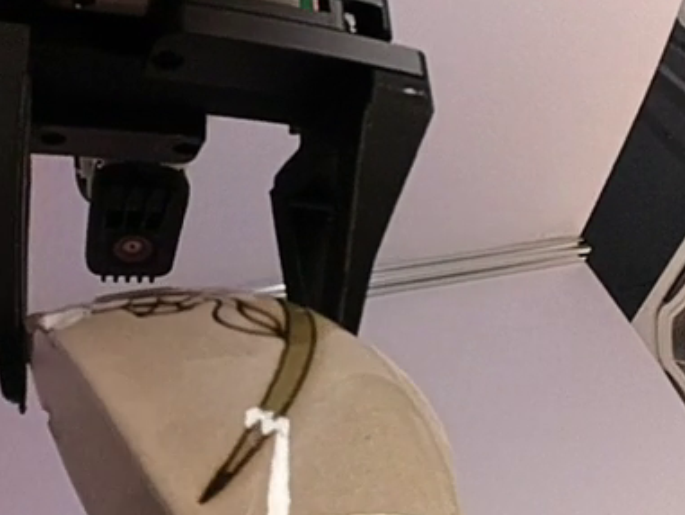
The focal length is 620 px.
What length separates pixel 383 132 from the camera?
147 millimetres

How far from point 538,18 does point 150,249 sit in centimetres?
54.2

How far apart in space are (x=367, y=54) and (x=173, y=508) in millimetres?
113

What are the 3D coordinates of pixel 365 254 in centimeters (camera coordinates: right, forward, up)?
(0.6, 15.0, 0.1)

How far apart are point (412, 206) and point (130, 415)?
28.17 inches

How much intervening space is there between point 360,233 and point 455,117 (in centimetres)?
57.7

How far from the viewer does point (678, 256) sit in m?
2.04

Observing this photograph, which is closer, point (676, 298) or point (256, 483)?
point (256, 483)

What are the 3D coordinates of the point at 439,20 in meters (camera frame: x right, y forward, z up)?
(0.096, 0.588, 0.238)

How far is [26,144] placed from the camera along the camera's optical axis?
0.12 meters

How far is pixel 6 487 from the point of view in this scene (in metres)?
0.56

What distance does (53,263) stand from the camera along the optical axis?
65.2 centimetres

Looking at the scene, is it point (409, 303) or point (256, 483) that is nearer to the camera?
point (256, 483)

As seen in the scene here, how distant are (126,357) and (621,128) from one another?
841 millimetres

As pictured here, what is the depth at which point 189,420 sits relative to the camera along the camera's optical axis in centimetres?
8.0

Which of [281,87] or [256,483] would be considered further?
[281,87]

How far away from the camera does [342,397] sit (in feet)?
0.31

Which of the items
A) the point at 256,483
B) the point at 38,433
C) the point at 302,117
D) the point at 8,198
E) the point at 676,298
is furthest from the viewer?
the point at 676,298

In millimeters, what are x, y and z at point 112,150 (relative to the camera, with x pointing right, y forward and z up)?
(-67, 171, 32)

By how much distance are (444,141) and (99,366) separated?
0.66 m

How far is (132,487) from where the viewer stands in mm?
82

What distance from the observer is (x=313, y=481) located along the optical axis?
0.269ft

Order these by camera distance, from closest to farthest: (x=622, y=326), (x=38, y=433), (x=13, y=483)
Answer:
(x=13, y=483), (x=38, y=433), (x=622, y=326)
